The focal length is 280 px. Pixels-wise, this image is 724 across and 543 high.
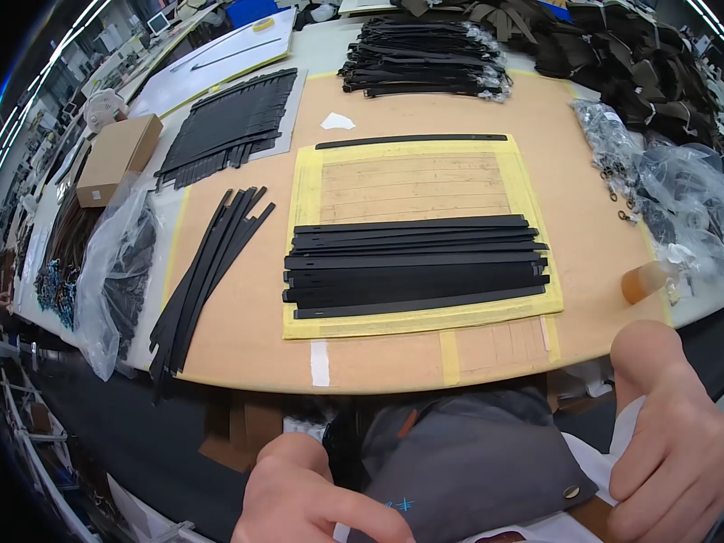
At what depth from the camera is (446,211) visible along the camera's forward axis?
45.7 cm

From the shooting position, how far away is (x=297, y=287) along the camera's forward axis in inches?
17.06

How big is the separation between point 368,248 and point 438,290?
0.128 meters

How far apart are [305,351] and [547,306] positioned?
0.399 m

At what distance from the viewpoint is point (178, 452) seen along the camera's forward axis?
0.716 metres

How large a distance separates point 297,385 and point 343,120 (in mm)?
543

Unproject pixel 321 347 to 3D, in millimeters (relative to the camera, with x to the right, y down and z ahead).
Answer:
(-65, 118, 417)

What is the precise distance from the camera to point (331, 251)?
0.442 metres

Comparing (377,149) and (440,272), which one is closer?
(440,272)

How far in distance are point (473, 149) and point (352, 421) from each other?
26.92 inches

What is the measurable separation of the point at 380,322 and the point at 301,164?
0.349m

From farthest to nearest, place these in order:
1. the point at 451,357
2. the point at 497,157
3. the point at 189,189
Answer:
the point at 189,189 → the point at 497,157 → the point at 451,357

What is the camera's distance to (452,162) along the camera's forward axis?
1.603 ft

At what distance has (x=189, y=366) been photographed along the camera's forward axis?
0.434 meters

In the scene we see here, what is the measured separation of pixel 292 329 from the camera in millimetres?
421

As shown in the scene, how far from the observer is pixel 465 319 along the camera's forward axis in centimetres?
39.4

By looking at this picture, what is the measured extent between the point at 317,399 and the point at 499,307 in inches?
25.09

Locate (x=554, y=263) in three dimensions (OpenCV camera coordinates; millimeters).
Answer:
(334, -13, 398)

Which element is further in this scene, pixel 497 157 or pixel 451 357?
pixel 497 157

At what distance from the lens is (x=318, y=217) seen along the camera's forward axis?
1.593 feet

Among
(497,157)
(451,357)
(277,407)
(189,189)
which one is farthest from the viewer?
(277,407)

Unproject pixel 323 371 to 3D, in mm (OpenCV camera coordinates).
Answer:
(-61, 153, 406)
